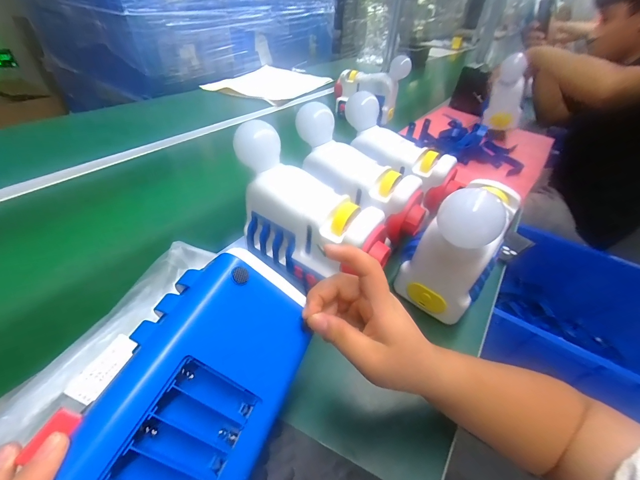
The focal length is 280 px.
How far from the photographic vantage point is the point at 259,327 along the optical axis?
0.654ft

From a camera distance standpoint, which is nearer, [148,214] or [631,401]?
[631,401]

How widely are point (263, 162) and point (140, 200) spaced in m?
0.658

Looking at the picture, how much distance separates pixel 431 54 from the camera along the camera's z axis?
2008 mm

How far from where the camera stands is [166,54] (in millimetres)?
1049

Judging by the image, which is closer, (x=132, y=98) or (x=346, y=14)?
(x=132, y=98)

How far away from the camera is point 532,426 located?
235mm

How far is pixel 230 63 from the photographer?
1.274 metres

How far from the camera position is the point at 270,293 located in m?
0.210

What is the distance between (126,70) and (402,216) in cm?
129.0

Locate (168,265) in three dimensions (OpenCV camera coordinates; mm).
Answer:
(-214, 36, 394)

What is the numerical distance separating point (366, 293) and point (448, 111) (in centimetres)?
107.2

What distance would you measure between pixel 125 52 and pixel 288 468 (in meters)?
1.353

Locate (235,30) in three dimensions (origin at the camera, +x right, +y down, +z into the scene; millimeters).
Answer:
(-375, -932, 1237)

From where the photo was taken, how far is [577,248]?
2.655 ft

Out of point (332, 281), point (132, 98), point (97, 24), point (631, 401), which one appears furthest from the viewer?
point (132, 98)

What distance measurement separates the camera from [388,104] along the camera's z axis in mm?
895

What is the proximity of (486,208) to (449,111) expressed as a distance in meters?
0.944

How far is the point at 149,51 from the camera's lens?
3.293ft

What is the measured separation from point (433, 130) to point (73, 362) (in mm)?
920

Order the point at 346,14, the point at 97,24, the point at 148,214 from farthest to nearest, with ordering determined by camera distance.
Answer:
the point at 346,14 > the point at 97,24 > the point at 148,214

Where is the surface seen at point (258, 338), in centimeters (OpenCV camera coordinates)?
(-4.3, 7.0, 19.7)

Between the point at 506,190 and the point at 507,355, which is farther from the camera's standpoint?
the point at 507,355
